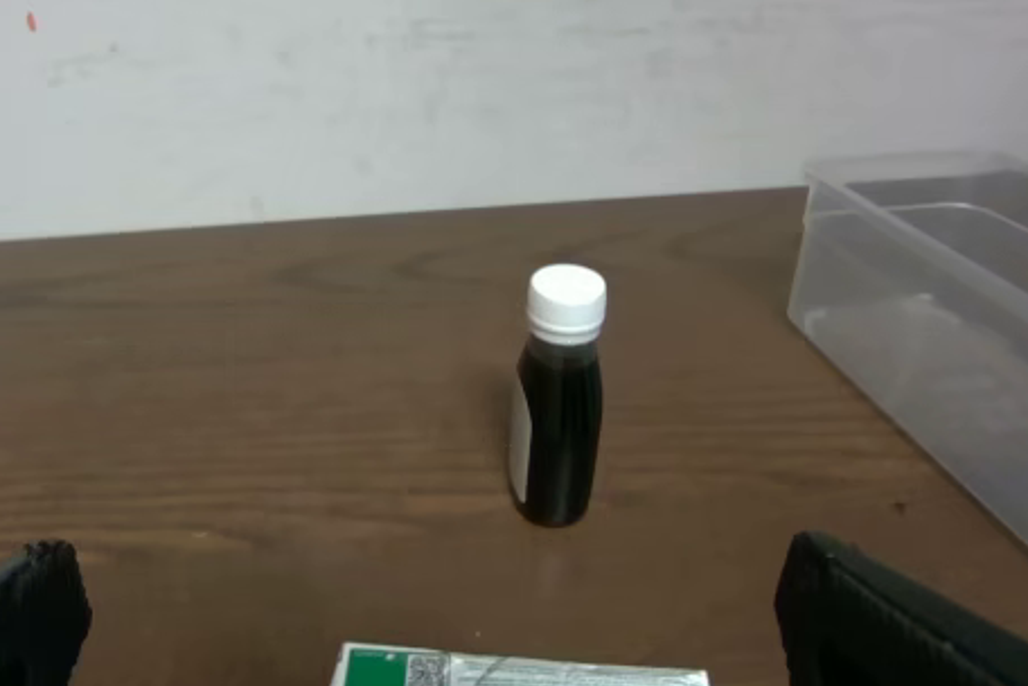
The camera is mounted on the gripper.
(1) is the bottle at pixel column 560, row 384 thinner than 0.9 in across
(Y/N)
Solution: N.
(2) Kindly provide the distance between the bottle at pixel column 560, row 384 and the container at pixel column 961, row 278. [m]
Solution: I get 0.185 m.
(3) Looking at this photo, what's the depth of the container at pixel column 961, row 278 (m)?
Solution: Estimated at 0.313 m.
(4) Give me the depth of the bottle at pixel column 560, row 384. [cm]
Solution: The bottle at pixel column 560, row 384 sits about 28.9 cm away.
